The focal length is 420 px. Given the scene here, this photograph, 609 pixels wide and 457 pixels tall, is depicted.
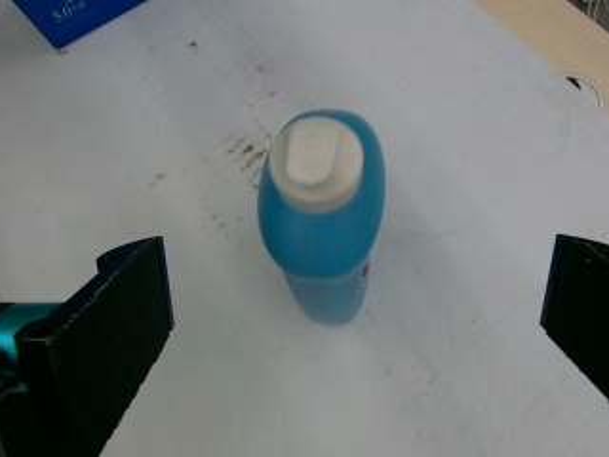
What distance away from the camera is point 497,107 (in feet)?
1.165

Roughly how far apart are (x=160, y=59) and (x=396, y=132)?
24.0 centimetres

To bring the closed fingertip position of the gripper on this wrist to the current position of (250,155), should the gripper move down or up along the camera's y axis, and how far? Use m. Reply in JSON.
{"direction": "up", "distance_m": 0.070}

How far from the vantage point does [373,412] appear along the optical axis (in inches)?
11.26

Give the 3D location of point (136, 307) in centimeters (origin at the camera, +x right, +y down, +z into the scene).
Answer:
(-3.4, 1.6, 8.3)

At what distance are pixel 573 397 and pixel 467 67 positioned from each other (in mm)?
280

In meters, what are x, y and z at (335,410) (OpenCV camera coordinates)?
(0.022, 0.127, 0.289)

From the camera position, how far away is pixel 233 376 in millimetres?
303

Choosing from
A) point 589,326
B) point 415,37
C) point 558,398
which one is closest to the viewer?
point 589,326

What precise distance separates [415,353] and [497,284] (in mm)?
81

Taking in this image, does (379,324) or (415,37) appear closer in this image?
(379,324)

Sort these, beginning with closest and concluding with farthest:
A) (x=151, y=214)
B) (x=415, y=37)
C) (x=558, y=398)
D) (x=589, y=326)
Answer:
(x=589, y=326), (x=558, y=398), (x=151, y=214), (x=415, y=37)

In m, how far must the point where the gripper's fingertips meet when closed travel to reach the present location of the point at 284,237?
0.052

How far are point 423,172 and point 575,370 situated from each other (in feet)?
0.592

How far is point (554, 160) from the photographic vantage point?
33.4 cm

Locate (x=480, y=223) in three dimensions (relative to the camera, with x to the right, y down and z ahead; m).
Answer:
(0.139, -0.004, 0.323)

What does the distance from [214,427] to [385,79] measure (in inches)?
12.59

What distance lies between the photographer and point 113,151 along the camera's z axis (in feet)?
1.233

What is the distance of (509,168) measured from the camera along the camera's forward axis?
336mm

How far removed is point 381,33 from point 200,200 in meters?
0.233

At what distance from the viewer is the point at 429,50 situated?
381 millimetres

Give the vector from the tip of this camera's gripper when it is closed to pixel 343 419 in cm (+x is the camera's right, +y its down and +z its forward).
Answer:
(1.6, 12.6, 17.4)

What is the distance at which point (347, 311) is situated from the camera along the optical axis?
26.4cm

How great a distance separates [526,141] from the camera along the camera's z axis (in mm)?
342

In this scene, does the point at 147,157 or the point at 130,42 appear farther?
the point at 130,42

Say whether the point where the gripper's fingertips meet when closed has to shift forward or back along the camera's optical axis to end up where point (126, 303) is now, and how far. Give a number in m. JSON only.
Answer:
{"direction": "back", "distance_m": 0.032}

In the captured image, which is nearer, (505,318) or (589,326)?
(589,326)
